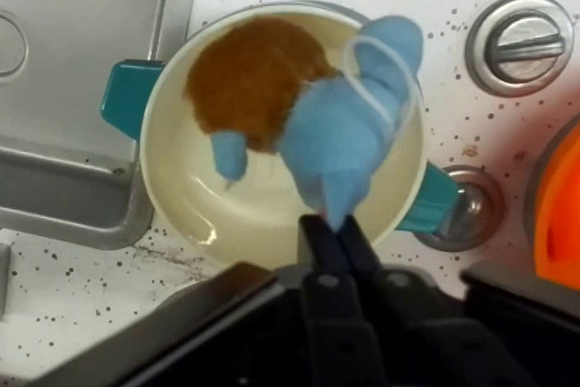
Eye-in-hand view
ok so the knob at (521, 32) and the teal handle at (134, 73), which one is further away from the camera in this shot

the knob

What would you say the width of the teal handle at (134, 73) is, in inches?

0.8 in

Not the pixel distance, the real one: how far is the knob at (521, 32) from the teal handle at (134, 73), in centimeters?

19.6 cm

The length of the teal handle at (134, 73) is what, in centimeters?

3.2 cm

